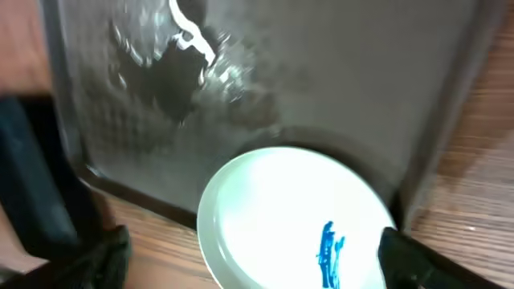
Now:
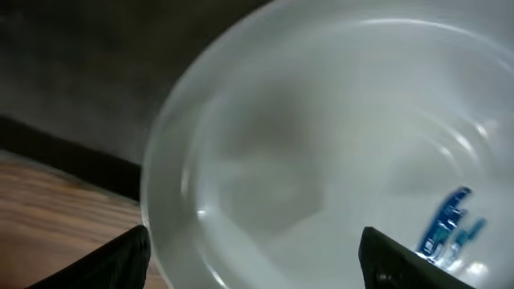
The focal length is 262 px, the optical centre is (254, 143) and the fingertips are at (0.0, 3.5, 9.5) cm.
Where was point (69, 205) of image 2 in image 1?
[165, 235]
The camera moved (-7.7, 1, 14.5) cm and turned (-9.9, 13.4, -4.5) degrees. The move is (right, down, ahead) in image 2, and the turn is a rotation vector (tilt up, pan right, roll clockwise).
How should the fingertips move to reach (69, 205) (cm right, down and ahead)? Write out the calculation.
In image 1: (165, 235)
Lens distortion: small, but the point shifts too little to triangulate reliably
Depth by eye ≈ 17.3 cm
Right of the camera ≈ -12.4 cm
Down from the camera ≈ 4.1 cm
Offset = (right, down, depth) − fingertips = (-12.4, 4.1, 17.3) − (0.0, 3.5, 9.5) = (-12.4, 0.6, 7.8) cm
Would closing now pinch that exact spot? no
